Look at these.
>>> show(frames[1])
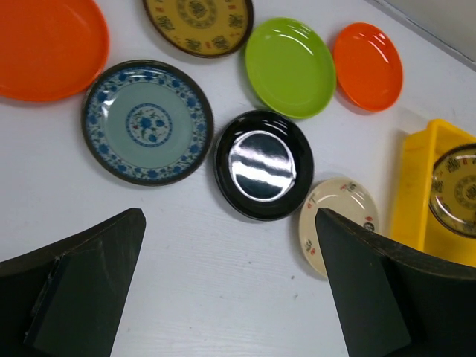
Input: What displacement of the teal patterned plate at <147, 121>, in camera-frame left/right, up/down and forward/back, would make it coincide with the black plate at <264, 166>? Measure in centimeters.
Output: 14.5 cm to the right, then 5.1 cm down, then 5.5 cm forward
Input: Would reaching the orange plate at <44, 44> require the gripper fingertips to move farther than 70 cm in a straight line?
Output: no
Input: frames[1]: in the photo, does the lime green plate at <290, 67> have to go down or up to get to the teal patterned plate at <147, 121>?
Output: down
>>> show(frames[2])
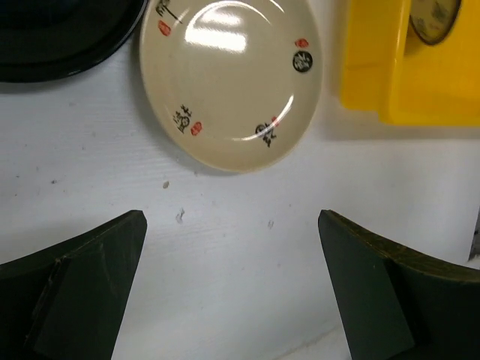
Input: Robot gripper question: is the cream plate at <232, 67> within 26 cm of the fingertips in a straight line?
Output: yes
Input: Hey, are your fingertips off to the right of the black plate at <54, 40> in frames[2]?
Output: yes
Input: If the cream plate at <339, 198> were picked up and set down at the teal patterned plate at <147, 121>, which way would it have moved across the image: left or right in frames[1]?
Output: left
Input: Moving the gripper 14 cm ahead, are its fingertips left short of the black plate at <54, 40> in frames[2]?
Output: no
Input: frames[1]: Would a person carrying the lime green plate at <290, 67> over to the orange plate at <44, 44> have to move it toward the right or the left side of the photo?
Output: left
